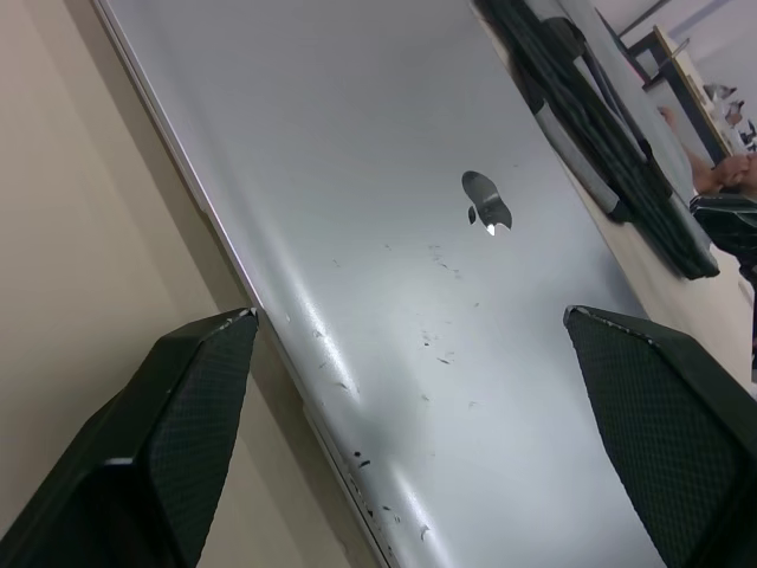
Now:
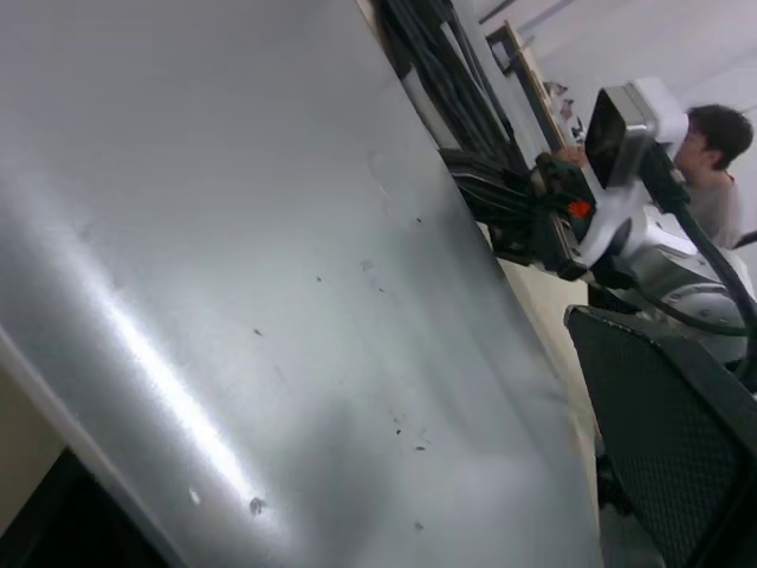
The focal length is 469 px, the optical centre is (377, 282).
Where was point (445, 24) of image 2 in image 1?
[578, 58]
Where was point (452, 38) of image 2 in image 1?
[585, 70]
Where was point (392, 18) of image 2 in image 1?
[525, 59]
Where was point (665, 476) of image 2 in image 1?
on the gripper
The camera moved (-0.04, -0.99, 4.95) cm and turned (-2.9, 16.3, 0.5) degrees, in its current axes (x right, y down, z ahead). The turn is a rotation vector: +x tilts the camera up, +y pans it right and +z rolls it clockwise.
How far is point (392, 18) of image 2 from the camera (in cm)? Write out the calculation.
Same point in image 1: (525, 59)
Lens distortion: small
Corrected for the turn = (525, 59) rotated by (2.9, -16.3, -0.5) degrees = (387, 40)
Shift in y = 40 - 18 = 22 px
Pixels from centre = 40 - 282 = -242 px
Depth = (focal length * move down - pixels from centre * move ahead) / shift = (469 * (-0.99) - (-242) * 4.95) / 22 = (-464.31 - (-1197.9)) / 22 = 733.59 / 22 = 33.3 cm
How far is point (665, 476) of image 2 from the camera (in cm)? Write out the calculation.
Same point in image 1: it moves with the camera, so can't triangulate
Estimated depth ≈ 6.8 cm
